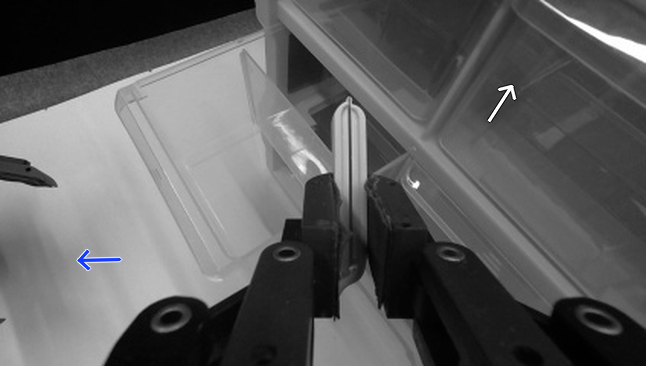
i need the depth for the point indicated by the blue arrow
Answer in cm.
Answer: 31.7 centimetres
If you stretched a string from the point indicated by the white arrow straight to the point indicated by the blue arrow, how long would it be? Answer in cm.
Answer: 37.8 centimetres
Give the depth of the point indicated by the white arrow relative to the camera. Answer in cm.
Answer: 12.2 centimetres
